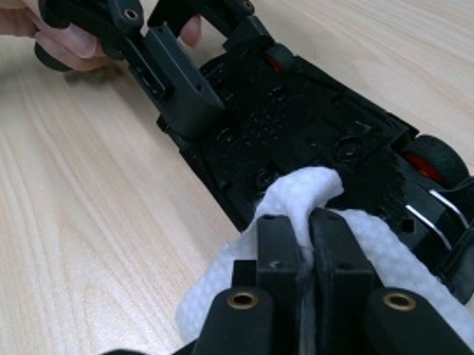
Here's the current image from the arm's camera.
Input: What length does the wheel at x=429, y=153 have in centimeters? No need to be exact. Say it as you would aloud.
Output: two centimetres
